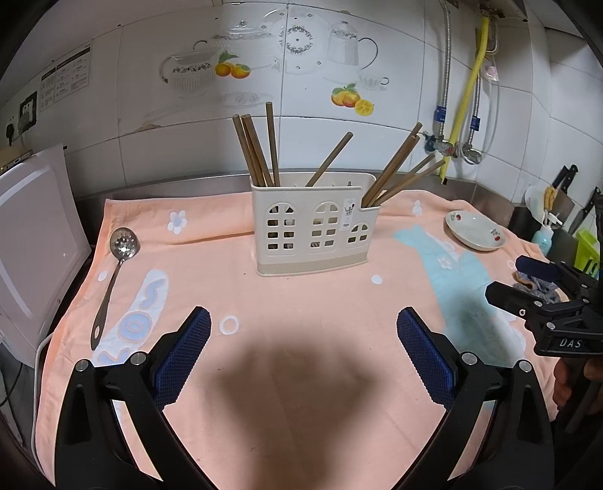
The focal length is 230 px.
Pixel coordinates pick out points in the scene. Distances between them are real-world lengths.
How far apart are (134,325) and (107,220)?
0.241m

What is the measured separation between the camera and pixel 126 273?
1.046 ft

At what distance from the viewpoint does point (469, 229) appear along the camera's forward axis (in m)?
0.517

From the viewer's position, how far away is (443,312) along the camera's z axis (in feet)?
0.977

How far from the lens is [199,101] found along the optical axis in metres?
0.330

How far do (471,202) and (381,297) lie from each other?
569mm

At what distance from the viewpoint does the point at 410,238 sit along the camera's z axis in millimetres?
477

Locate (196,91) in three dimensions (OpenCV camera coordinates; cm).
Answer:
(-19.3, -27.3, 31.8)

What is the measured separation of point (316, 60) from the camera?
0.339 meters

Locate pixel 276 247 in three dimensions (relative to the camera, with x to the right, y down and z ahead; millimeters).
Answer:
(-39, 6, 328)

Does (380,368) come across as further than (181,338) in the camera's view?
Yes

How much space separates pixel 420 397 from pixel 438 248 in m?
0.348

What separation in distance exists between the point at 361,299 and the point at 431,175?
16.91 inches

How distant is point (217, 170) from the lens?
413 mm

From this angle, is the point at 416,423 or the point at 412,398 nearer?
the point at 416,423

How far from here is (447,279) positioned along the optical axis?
0.363 m

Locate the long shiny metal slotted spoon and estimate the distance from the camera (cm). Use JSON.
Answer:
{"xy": [113, 279], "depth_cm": 29.9}

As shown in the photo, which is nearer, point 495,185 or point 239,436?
point 239,436
